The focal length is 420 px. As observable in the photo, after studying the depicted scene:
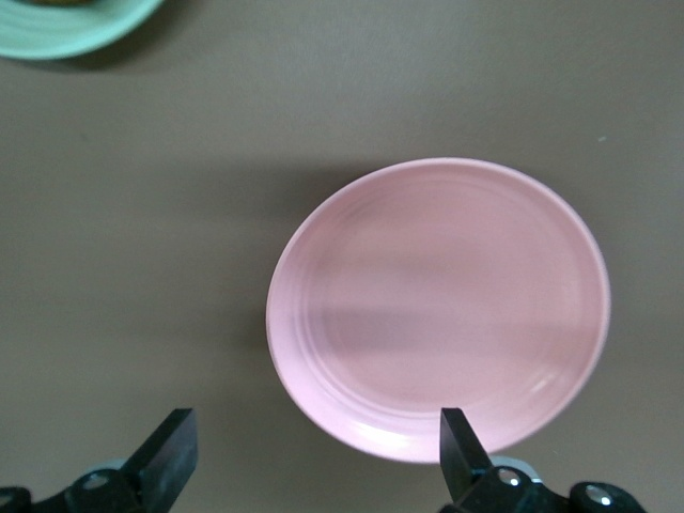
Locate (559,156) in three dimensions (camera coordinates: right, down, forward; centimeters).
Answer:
(12.1, -5.9, 23.2)

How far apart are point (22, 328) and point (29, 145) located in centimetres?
12.5

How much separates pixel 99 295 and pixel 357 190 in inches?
7.22

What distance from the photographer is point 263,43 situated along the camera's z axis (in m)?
0.22

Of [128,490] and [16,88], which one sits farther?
[16,88]

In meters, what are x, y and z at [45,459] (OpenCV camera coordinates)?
(-0.230, 0.152, 0.316)

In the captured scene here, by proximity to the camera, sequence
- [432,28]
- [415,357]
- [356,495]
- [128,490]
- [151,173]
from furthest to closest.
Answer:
1. [356,495]
2. [415,357]
3. [151,173]
4. [432,28]
5. [128,490]

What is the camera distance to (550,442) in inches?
11.69

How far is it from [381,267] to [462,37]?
133mm

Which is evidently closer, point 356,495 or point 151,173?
point 151,173

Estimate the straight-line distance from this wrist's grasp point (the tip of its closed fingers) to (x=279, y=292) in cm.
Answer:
9.1

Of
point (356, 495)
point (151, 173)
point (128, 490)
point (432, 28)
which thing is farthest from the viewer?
point (356, 495)

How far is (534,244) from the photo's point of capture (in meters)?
0.24

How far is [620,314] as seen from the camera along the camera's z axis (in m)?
0.26

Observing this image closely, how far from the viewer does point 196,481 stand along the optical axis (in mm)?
319

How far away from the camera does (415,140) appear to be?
231 millimetres

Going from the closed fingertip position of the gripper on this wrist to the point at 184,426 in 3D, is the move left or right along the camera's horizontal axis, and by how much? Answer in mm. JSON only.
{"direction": "left", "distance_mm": 44}

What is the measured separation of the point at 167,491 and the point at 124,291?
6.87 inches

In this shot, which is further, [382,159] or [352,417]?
[352,417]

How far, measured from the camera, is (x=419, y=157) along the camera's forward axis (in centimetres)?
23.5

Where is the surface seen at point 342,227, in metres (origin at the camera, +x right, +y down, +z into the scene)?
(-0.002, -0.019, 0.237)

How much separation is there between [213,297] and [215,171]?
81mm

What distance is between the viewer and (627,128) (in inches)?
8.88

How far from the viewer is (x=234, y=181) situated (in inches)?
9.52

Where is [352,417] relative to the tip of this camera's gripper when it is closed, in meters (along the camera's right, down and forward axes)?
(0.015, 0.042, 0.111)

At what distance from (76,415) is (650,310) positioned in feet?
1.32

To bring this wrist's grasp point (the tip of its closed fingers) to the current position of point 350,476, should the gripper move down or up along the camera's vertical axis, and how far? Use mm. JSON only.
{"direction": "down", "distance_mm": 101}
